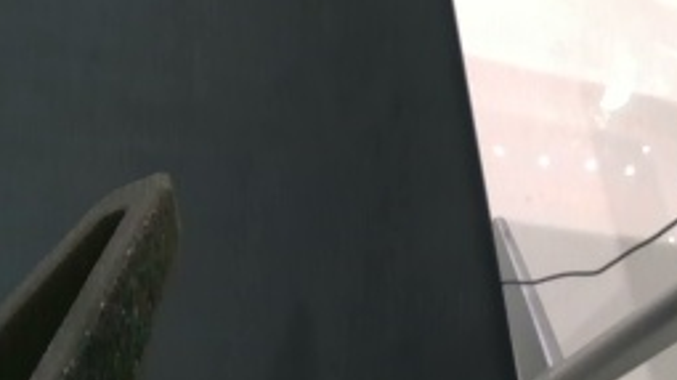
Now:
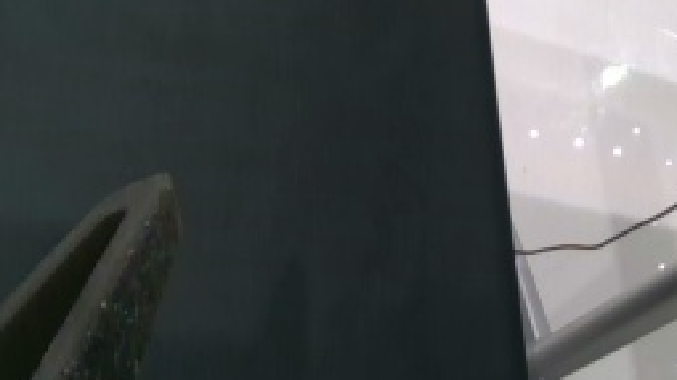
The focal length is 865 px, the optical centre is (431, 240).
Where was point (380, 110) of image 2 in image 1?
[363, 160]
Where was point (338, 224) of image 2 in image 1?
[328, 273]
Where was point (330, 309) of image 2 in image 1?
[324, 355]
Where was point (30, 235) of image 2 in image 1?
hidden
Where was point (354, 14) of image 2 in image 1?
[333, 70]
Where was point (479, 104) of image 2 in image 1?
[459, 146]
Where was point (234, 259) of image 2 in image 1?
[229, 314]
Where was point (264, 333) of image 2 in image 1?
out of view
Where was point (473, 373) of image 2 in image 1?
out of view
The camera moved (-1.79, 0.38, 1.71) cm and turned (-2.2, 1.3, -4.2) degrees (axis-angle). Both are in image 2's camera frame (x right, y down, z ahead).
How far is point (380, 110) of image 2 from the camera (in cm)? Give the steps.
Same point in image 1: (363, 160)
Lens distortion: small
With the camera's turn undone = (363, 160) rotated by (2.2, -1.3, 4.2) degrees = (350, 121)
Disparity in x = 350 - 380 = -30 px
Pixels from centre = 350 - 431 = -81 px
Depth = (focal length × move right - pixels from centre × move ahead) / disparity = (865 × (-1.79) - (-81) × 1.71) / (-30) = (-1548.35 - (-138.51)) / (-30) = -1409.84 / (-30) = 47.0 cm
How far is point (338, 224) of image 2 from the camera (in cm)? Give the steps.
Same point in image 1: (328, 273)
Lens distortion: small
With the camera's turn undone = (328, 273) rotated by (2.2, -1.3, 4.2) degrees = (307, 231)
Disparity in x = 307 - 338 = -31 px
Pixels from centre = 307 - 431 = -124 px
Depth = (focal length × move right - pixels from centre × move ahead) / disparity = (865 × (-1.79) - (-124) × 1.71) / (-31) = (-1548.35 - (-212.04)) / (-31) = -1336.31 / (-31) = 43.1 cm
